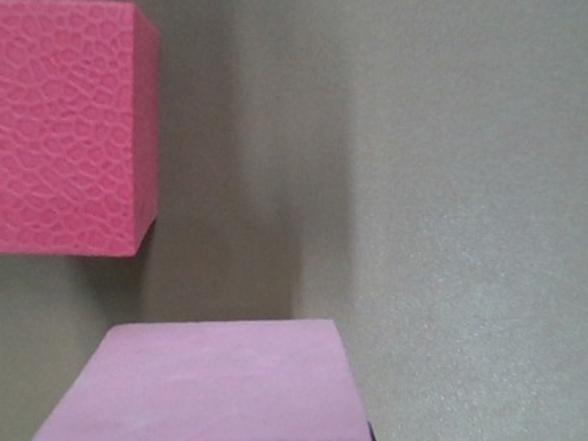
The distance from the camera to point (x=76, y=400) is 12 cm.
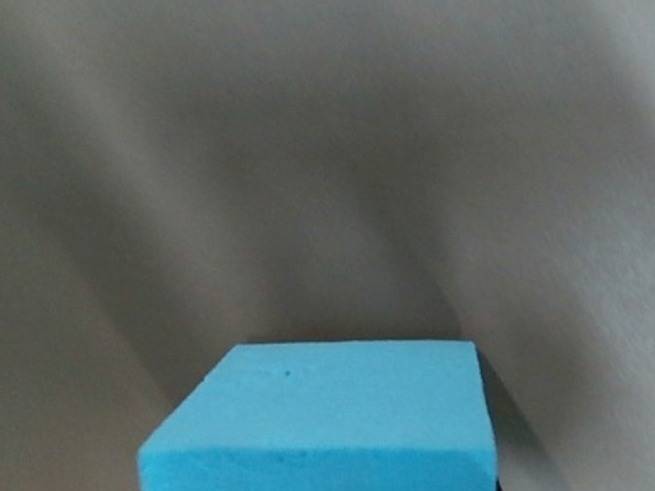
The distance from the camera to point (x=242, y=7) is 16 cm.
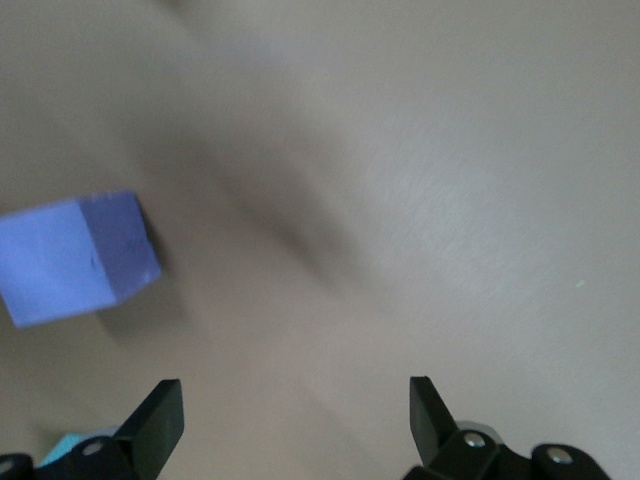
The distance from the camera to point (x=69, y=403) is 29 cm.
